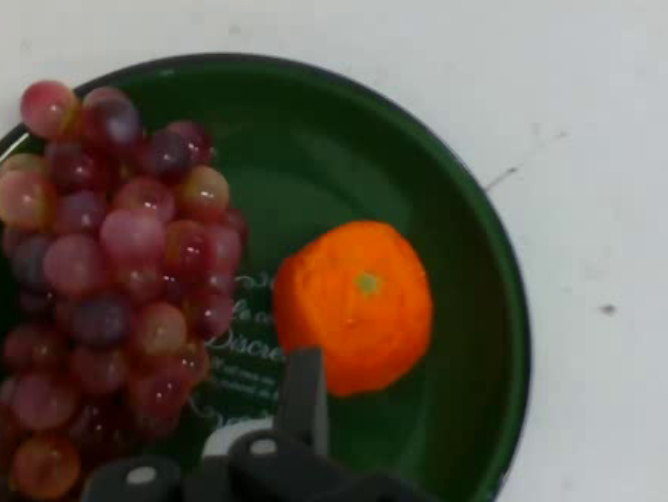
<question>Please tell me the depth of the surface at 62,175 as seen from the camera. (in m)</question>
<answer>That's 0.336 meters.</answer>
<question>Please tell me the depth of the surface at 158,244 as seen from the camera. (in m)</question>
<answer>That's 0.318 meters.</answer>
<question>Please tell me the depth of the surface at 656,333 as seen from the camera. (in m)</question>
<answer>That's 0.379 meters.</answer>
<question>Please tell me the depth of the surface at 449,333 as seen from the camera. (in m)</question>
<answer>That's 0.368 meters.</answer>
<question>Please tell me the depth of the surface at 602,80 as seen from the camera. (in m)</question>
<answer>That's 0.409 meters.</answer>
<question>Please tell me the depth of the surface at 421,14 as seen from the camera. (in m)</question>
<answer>That's 0.412 meters.</answer>
